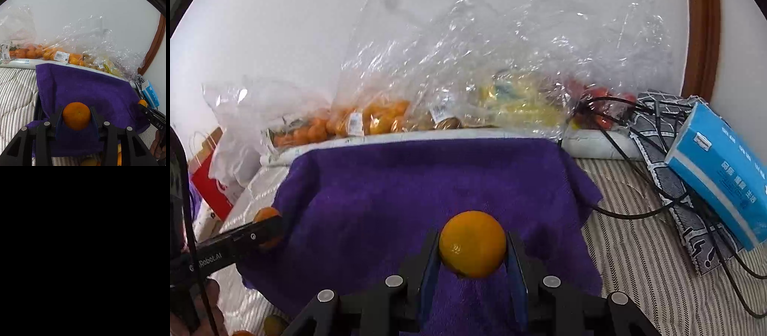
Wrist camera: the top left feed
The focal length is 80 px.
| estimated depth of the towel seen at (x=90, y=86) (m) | 0.24 |
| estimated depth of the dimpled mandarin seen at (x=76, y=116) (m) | 0.09 |
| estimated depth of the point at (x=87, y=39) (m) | 0.29 |
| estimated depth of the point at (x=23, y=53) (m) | 0.21 |
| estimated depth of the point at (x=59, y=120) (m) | 0.08 |
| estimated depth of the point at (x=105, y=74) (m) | 0.27 |
